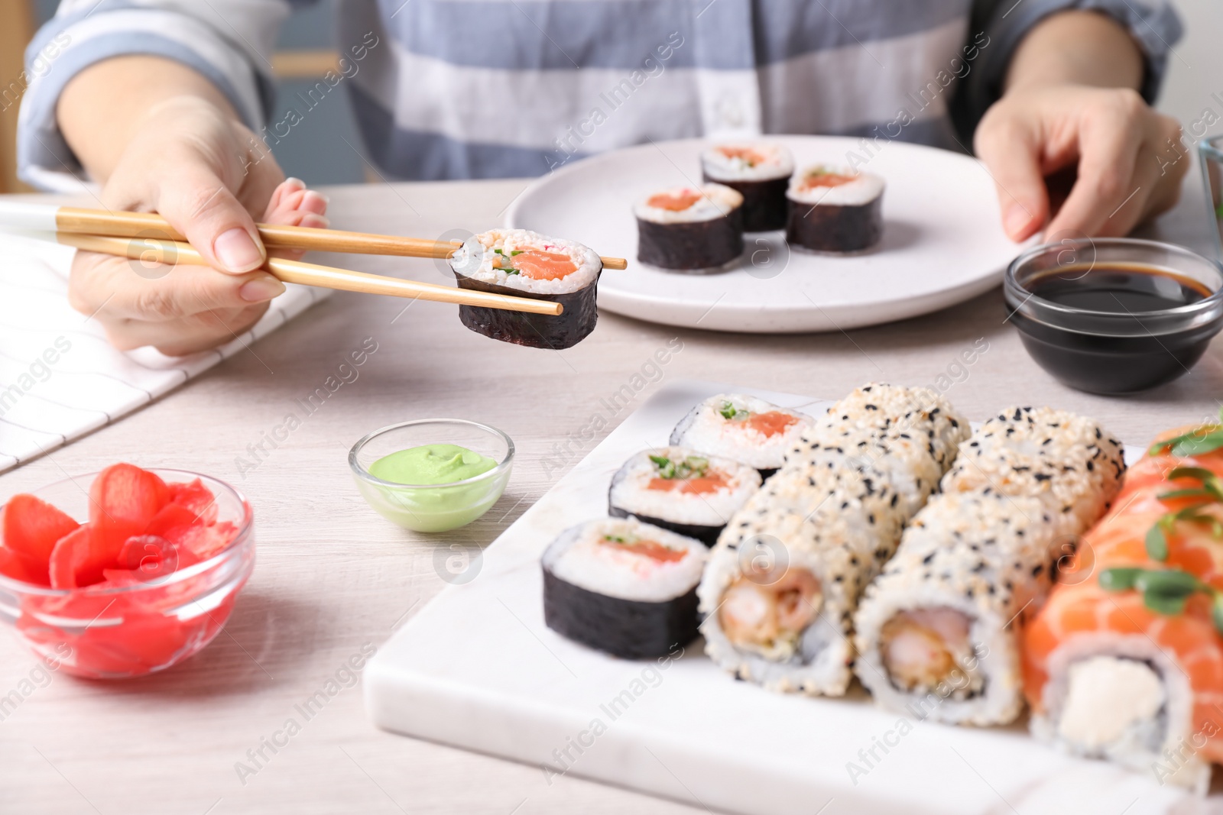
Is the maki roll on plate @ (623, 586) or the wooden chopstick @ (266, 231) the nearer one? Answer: the maki roll on plate
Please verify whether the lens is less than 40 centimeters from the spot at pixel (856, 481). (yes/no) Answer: no
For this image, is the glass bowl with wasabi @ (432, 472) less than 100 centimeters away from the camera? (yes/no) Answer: yes
